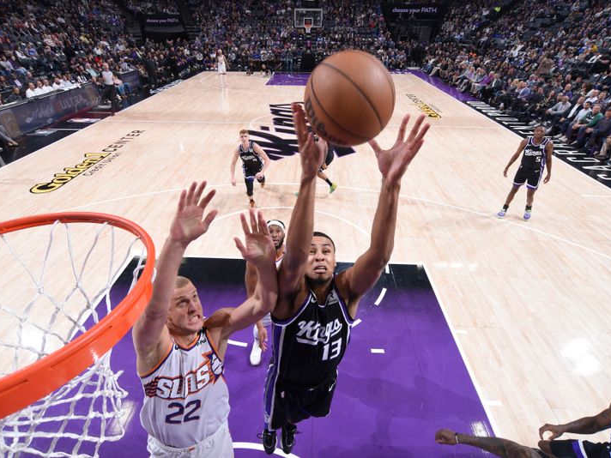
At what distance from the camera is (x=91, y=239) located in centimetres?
566

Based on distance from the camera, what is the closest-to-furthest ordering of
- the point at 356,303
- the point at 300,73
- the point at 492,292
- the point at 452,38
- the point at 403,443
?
the point at 356,303, the point at 403,443, the point at 492,292, the point at 300,73, the point at 452,38

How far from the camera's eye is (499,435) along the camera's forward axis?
10.4ft

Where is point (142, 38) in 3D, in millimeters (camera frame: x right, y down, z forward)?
(-11675, -13617, 26796)

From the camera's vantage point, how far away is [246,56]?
22.7m

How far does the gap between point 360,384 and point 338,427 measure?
502mm

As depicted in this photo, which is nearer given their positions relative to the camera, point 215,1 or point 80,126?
point 80,126

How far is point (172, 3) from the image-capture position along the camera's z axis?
28.7 meters

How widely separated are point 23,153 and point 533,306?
11.0m

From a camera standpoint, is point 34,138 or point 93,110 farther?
point 93,110

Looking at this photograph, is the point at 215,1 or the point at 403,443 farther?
the point at 215,1

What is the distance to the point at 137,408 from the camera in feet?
10.8

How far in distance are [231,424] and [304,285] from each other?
1.82 m

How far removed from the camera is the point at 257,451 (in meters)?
3.02

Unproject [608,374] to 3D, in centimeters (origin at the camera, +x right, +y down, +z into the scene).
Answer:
(299, 144, 381)

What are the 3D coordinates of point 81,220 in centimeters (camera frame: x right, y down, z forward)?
(-146, -5, 244)

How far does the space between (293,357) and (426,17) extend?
32364 millimetres

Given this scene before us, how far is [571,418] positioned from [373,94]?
11.0ft

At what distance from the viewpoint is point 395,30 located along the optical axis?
29.6 meters

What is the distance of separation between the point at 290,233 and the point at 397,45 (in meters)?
29.1

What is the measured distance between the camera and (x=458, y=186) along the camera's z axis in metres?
7.99

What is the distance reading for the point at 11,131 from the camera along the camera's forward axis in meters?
9.95

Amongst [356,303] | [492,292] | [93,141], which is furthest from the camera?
[93,141]
